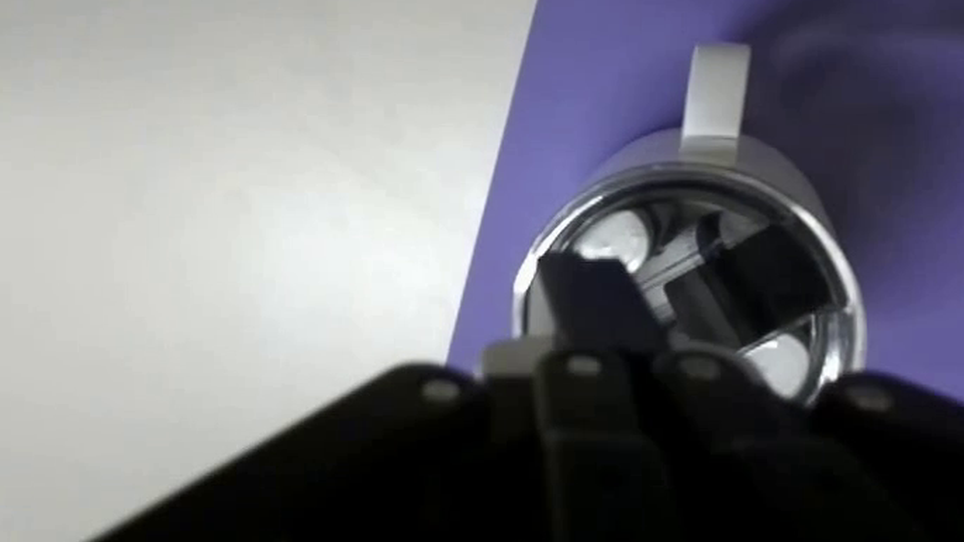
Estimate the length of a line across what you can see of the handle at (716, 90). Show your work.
Actual size ≈ 3.1 cm
Endpoints: (706, 159), (723, 44)
Size in the image = sqrt((723 - 706)^2 + (159 - 44)^2) = 116 px
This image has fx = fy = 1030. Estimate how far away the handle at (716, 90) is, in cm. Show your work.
Distance from the camera = focal length * actual size / size in the image = 1030 * 3.1 / 116 = 27.5 cm
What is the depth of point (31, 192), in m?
0.437
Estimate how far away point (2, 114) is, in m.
0.434
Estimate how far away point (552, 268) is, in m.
0.161
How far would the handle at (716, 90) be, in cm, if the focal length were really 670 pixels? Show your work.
Distance from the camera = focal length * actual size / size in the image = 670 * 3.1 / 116 = 17.9 cm
